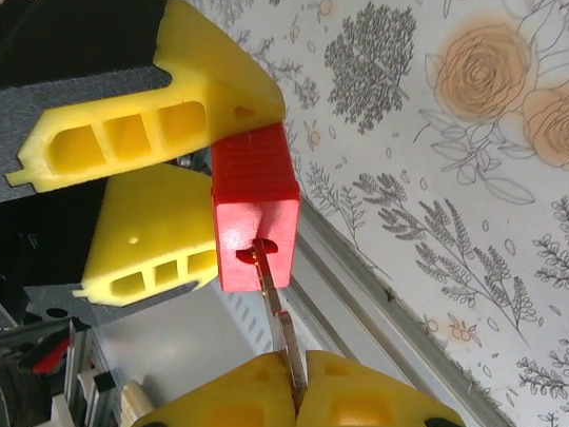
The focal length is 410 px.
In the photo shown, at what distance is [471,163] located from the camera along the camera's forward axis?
0.18m

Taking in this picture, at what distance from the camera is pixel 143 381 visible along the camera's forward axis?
21.65 inches

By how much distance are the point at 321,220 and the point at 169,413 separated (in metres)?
0.19

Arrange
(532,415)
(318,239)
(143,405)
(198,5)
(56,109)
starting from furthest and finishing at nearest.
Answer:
(143,405) → (198,5) → (318,239) → (532,415) → (56,109)

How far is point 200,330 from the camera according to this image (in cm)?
39.9

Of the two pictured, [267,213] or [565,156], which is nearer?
[267,213]

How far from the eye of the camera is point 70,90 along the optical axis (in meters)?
0.08

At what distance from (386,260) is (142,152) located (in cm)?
15.7

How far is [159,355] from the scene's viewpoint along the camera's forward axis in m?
0.49

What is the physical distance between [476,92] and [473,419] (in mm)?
152

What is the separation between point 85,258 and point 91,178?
36 mm

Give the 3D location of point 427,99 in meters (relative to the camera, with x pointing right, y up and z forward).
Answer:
(0.066, 0.053, 0.189)

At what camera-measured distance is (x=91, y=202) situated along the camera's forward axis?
13.3 cm

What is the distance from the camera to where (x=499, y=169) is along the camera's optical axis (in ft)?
0.56

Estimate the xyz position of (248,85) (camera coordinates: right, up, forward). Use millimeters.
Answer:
(-9, 31, 100)

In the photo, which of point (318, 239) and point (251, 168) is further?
point (318, 239)

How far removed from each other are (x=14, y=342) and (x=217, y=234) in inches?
30.74

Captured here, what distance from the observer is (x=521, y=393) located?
17.6 cm

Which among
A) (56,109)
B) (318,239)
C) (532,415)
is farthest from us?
(318,239)

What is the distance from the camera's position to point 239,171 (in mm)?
97

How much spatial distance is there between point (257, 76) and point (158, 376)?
48.6cm

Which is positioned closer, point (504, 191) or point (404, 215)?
point (504, 191)

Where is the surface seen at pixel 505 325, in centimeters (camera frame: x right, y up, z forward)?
(9.6, -4.9, 17.7)
